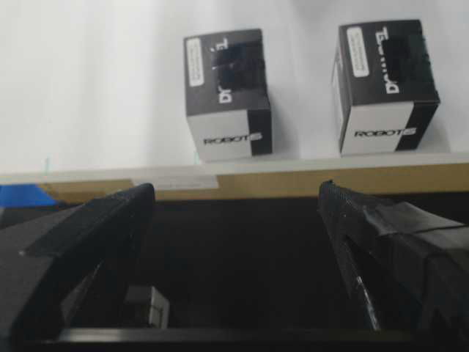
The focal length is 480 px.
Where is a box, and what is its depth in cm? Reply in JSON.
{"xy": [386, 100], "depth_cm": 25.8}
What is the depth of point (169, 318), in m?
0.37
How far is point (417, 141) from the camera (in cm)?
29.0
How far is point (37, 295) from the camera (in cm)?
8.1
